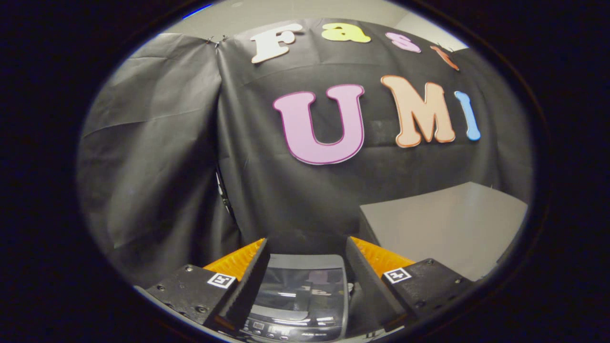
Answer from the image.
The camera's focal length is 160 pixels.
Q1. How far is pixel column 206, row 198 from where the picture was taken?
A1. Maybe 45.0 cm.

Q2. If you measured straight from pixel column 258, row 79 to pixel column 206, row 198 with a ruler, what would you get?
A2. They're about 54.2 cm apart.

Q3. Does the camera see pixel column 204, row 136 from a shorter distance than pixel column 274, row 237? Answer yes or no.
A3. yes

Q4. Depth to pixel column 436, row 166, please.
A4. Looks like 44.3 cm.

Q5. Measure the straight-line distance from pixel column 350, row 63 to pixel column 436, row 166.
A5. 54.0 cm

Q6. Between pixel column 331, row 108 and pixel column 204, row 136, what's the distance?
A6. 45.0 cm or so.

